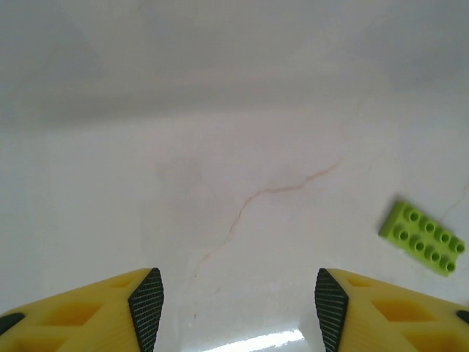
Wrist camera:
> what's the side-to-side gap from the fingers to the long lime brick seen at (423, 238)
right: 14 cm
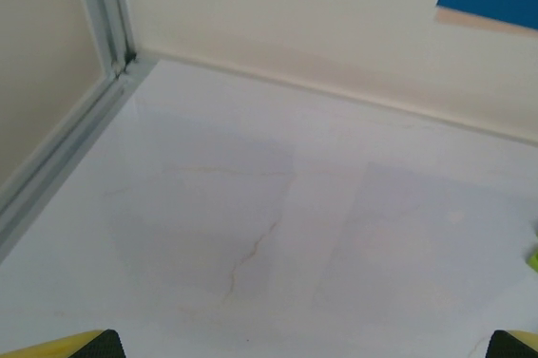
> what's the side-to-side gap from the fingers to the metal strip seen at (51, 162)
left: 27 cm
